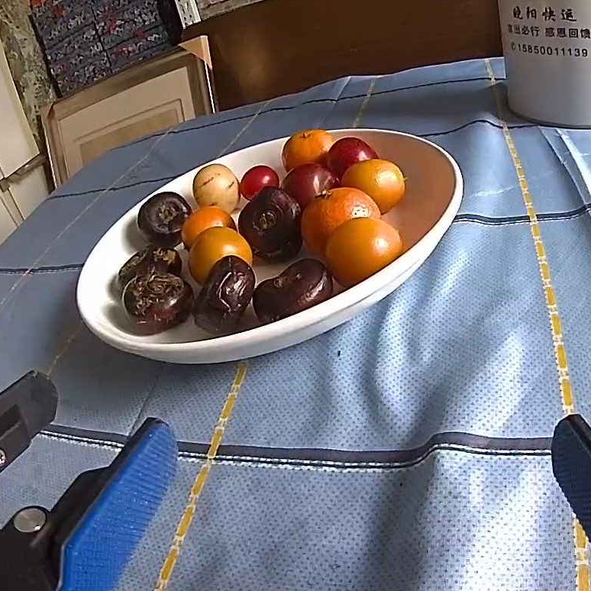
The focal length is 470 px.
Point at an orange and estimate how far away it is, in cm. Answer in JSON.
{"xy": [360, 246], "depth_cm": 22.4}
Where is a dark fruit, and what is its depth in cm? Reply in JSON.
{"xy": [305, 283], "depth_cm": 21.9}
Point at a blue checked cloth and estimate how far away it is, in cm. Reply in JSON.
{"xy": [373, 580], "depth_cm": 13.8}
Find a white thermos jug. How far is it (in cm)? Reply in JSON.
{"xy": [568, 25], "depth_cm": 33.1}
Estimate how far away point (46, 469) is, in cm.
19.8
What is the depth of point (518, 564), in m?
0.13
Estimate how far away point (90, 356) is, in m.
0.27
